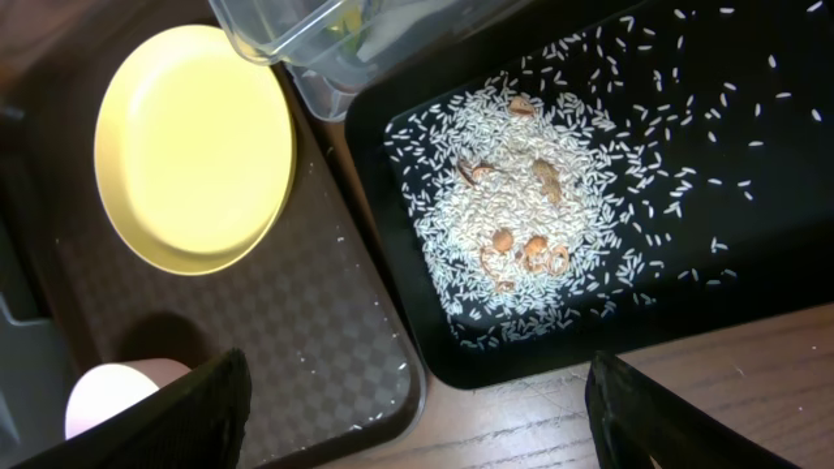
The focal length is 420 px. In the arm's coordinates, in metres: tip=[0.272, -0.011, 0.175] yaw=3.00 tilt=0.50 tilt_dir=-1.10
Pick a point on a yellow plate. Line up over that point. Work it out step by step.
Yellow plate: at (196, 142)
Going straight down, the gripper lands at: (499, 281)
Error right in the picture ≈ -0.238 m
Error up in the picture ≈ 0.097 m
Picture right, in the arm's axes = (cos(yaw), sin(yaw)) = (cos(3.00), sin(3.00)) = (-0.990, 0.141)
Picture up, in the arm's axes = (-sin(yaw), cos(yaw)) = (-0.141, -0.990)
Move = error right · picture right + error up · picture up = -0.238 · (-0.990, 0.141) + 0.097 · (-0.141, -0.990) = (0.222, -0.130) m
New position = tip + move = (0.272, -0.011) + (0.222, -0.130) = (0.494, -0.141) m
Length of the move = √(0.222² + (-0.130)²) = 0.257 m
Lined up to begin with (within 0.02 m)? 0.257 ≥ 0.02, so no
